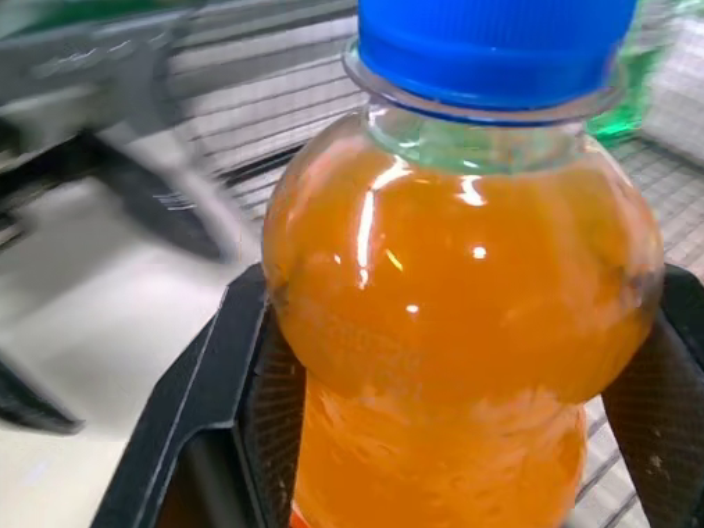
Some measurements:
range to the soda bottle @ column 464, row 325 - 2.5 inches.
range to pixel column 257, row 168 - 13.4 inches.
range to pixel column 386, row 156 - 2.6 inches.
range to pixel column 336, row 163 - 2.7 inches.
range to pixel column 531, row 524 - 3.7 inches.
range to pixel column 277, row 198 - 2.9 inches.
